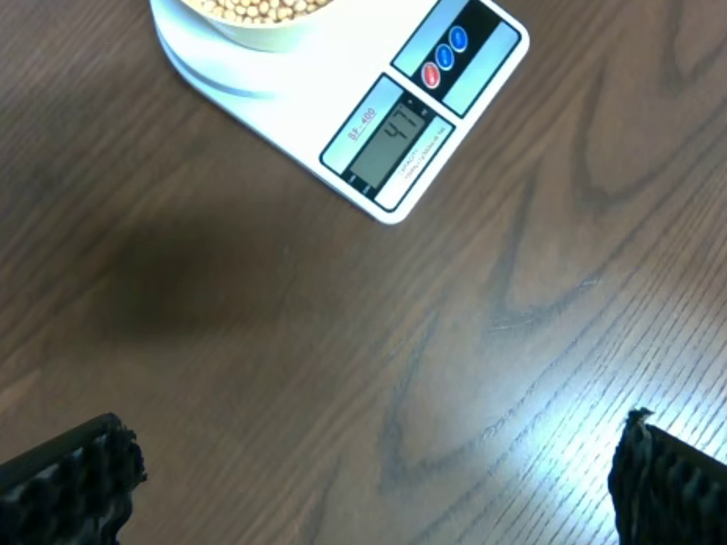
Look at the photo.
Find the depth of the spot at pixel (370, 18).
around 12.1 in

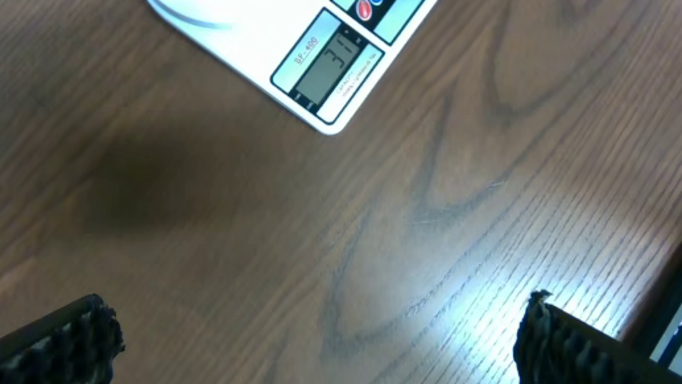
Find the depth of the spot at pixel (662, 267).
around 12.5 in

